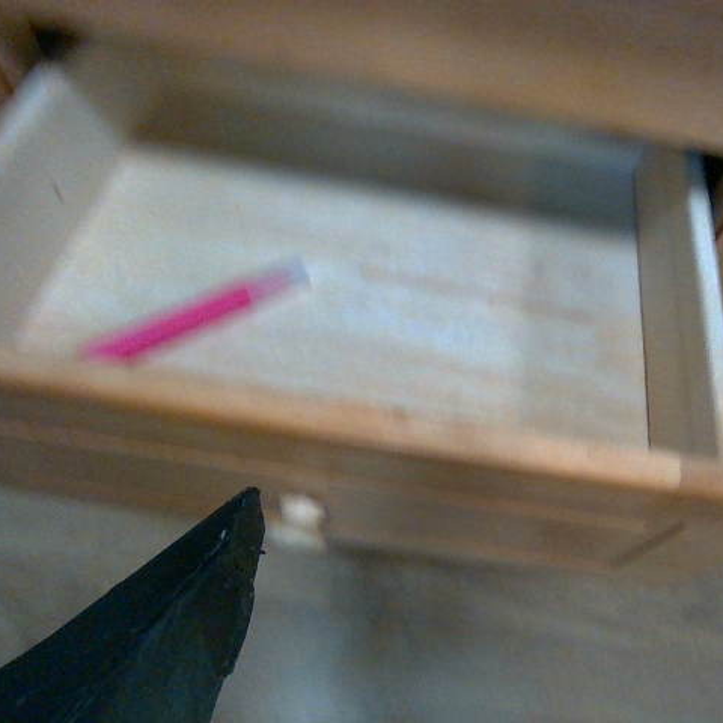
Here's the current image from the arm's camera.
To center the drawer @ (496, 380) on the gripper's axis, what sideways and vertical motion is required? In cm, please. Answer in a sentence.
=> Move the gripper 1.5 cm right and 9.6 cm down.
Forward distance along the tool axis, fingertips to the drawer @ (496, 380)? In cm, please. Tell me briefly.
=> 19.9 cm in the pointing direction.
